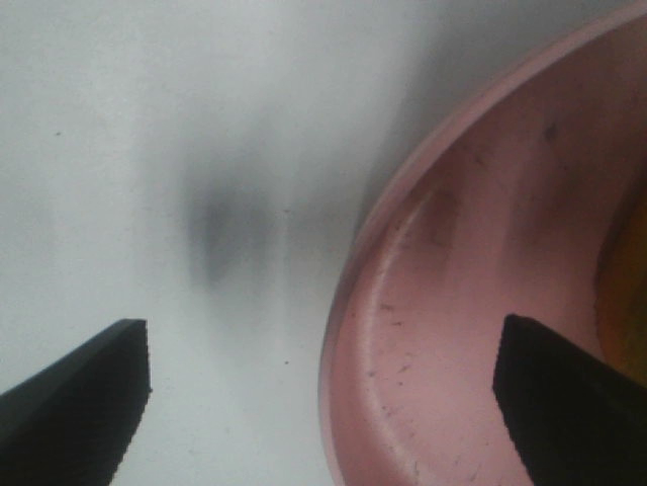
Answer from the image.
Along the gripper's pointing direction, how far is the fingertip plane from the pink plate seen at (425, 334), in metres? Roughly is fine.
0.03 m

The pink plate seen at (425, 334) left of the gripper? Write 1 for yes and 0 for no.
0

